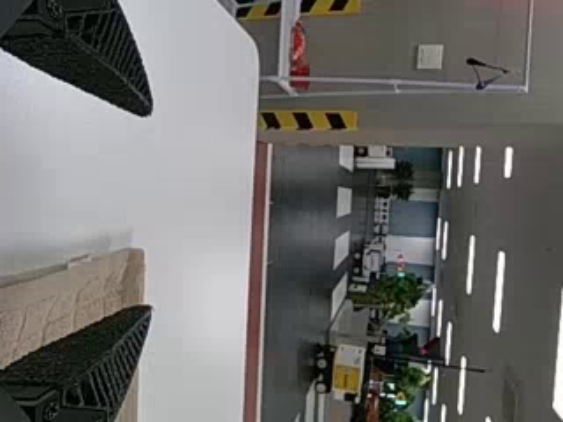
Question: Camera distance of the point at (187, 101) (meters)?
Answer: 0.443 m

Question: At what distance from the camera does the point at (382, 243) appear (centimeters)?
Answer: 1105.3 cm

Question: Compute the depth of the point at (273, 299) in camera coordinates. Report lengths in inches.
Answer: 149.3 in

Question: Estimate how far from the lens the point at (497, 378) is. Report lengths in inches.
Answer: 220.9 in

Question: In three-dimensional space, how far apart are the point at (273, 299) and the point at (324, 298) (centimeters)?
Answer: 260.0 cm

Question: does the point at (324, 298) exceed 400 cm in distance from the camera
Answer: yep

